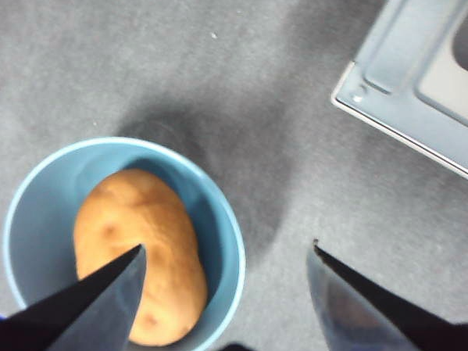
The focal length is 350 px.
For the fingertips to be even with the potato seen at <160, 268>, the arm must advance 2.2 cm.
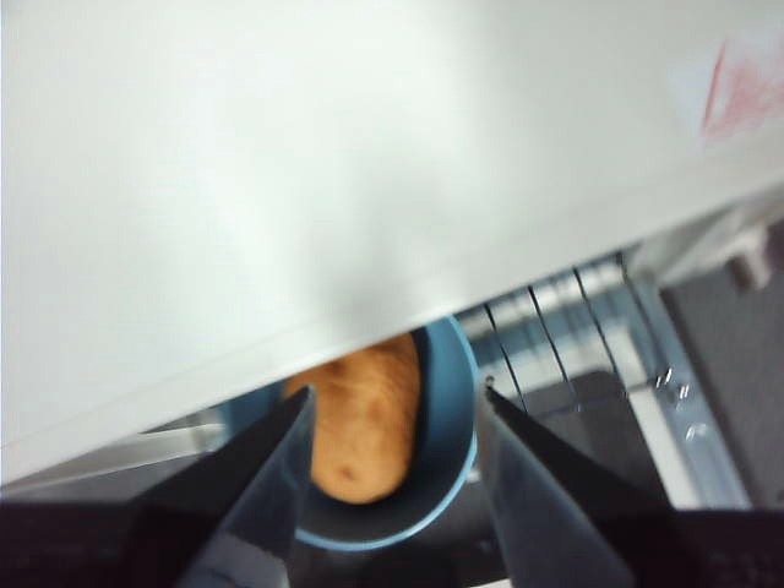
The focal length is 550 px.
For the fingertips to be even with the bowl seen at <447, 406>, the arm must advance 11.0 cm.
